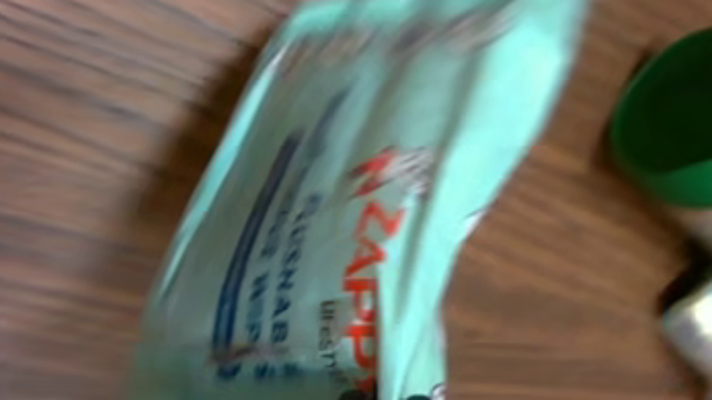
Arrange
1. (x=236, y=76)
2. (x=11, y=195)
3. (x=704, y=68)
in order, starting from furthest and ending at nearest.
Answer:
(x=704, y=68), (x=236, y=76), (x=11, y=195)

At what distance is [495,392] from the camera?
0.793 ft

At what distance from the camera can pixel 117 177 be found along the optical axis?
17.8 cm

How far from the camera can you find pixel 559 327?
25.4cm

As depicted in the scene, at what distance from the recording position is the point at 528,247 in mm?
243

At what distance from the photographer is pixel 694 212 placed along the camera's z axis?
0.234m

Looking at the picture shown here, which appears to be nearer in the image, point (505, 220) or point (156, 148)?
point (156, 148)

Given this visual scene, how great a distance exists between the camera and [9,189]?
0.167m

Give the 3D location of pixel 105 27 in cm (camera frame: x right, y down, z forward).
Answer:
(-6.4, -4.4, 17.3)

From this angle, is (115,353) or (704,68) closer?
(115,353)

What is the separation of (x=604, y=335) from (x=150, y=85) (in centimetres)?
19.7

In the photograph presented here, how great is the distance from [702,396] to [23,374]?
27.6cm

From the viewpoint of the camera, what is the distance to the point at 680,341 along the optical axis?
27.3 centimetres

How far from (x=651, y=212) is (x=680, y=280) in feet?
0.121

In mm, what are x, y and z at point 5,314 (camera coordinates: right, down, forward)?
(-86, 28, 169)

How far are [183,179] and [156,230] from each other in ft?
0.051

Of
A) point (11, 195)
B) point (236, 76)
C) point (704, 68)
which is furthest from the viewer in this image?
point (704, 68)

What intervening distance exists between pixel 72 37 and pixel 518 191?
15.1cm

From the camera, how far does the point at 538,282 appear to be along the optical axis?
24.7 cm

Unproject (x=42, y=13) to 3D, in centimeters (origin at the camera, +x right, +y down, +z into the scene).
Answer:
(-7.7, -4.6, 16.7)

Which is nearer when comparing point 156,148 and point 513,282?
point 156,148

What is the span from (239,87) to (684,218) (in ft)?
0.553

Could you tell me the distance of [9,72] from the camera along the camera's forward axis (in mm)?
165
